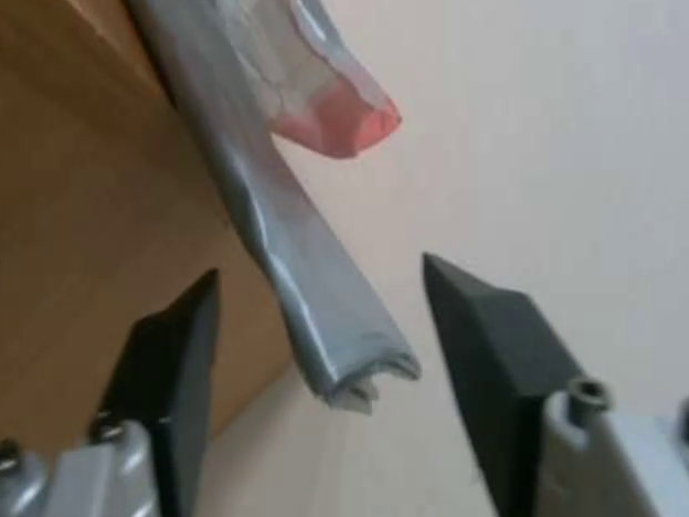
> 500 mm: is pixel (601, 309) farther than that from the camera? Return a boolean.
false
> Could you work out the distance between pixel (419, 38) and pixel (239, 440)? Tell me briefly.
A string stretched from pixel (419, 38) to pixel (239, 440) would measure 260 mm.
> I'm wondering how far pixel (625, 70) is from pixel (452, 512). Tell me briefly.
The direct distance between pixel (452, 512) and pixel (625, 70) works out to 247 mm.
